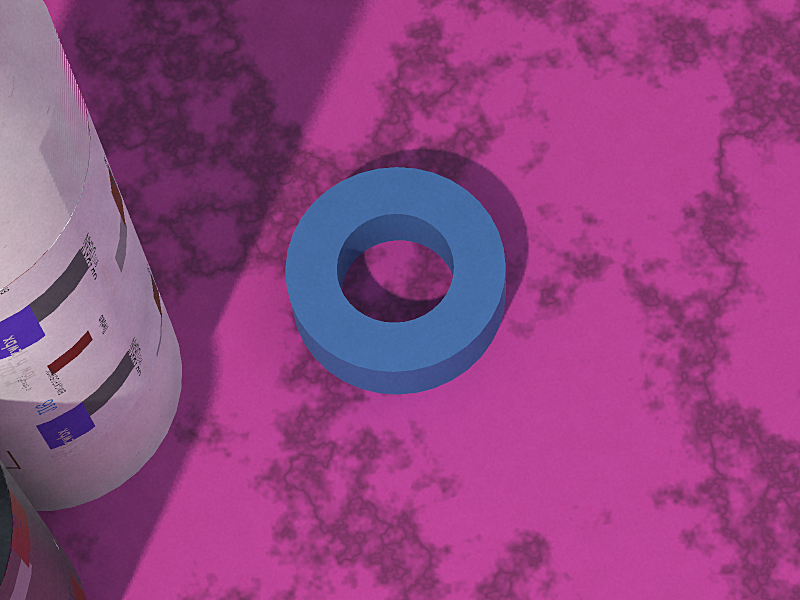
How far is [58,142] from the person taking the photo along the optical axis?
0.469m

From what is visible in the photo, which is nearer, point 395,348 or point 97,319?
point 97,319

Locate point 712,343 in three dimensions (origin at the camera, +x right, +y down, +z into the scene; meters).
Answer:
(0.086, 0.012, 0.634)

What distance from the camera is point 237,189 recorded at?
0.657 metres

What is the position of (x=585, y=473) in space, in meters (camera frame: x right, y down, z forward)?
(0.050, 0.047, 0.622)

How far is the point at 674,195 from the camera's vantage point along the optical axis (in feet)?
2.133

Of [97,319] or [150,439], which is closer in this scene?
[97,319]

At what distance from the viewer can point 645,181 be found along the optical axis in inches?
25.67

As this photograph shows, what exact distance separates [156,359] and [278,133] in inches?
3.78

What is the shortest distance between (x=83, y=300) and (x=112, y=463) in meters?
0.098

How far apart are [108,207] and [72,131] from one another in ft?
0.145

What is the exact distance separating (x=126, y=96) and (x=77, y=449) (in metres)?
0.128

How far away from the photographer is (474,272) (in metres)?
0.624

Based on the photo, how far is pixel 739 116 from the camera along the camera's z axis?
2.159 ft

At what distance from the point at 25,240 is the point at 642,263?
8.70 inches

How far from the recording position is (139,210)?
65.6 cm

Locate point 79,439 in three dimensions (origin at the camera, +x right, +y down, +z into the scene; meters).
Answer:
(-0.081, 0.035, 0.582)

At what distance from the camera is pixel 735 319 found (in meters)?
0.636

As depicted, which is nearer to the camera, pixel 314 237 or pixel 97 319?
pixel 97 319

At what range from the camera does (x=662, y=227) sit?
647mm

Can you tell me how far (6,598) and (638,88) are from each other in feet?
0.821
